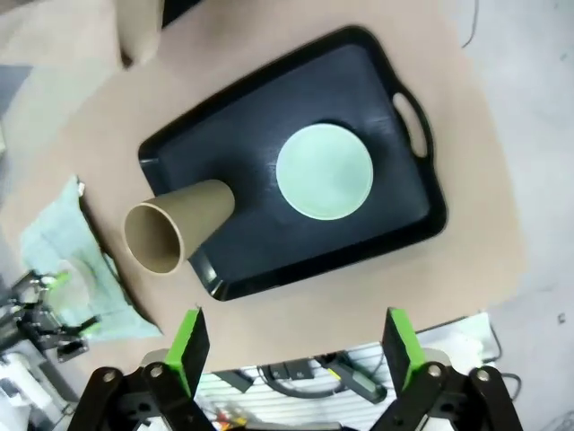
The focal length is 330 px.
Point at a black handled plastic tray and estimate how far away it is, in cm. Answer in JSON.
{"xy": [270, 118], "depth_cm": 42.2}
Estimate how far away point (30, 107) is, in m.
0.53
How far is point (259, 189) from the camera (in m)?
0.46
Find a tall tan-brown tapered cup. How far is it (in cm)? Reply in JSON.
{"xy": [180, 225], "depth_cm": 32.4}
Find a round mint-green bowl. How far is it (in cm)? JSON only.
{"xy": [323, 171], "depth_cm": 38.0}
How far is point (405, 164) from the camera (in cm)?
39.9
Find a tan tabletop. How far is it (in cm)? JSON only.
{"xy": [82, 118], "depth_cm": 49.9}
